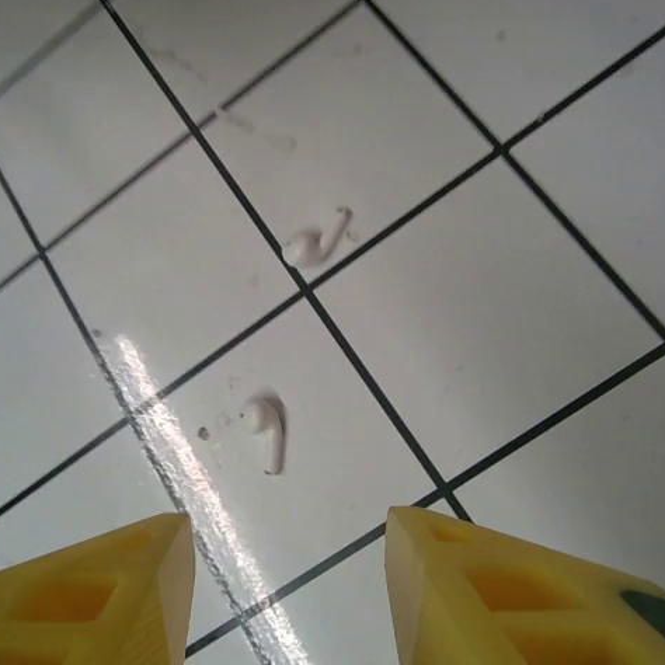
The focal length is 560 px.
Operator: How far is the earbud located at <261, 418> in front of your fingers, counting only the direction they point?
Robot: About 130 mm
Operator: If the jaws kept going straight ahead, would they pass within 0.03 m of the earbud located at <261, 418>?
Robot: No
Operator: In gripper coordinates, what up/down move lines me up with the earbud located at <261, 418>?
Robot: Down 67 mm
